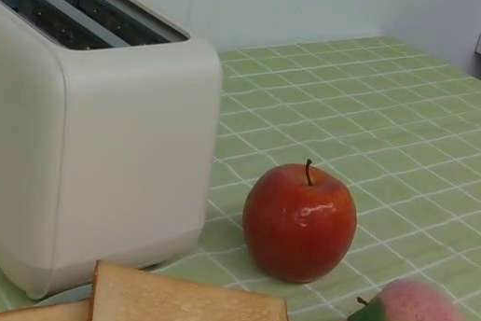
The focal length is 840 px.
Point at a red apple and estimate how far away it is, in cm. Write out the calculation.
Position in the image: (298, 208)
Endpoints: (263, 271), (331, 175)
Apparent span = √((331 - 263)² + (271 - 175)²) = 118 px
True span ≈ 8.2 cm
Depth = focal length × true span / apparent span = 840 × 8.2 / 118 = 58.4 cm
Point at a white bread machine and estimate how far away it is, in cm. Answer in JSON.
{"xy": [61, 90], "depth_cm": 45.9}
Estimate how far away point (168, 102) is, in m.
0.507
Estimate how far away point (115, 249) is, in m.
0.527
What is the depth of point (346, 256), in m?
0.650
